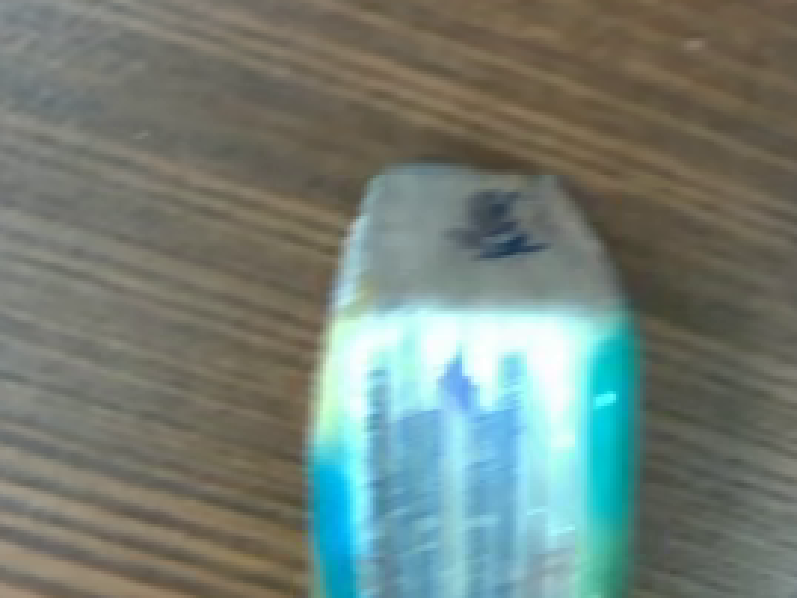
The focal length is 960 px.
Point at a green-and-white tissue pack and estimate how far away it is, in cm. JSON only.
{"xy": [475, 383], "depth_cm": 7.5}
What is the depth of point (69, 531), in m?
0.139
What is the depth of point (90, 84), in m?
0.118
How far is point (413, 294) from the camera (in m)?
0.075
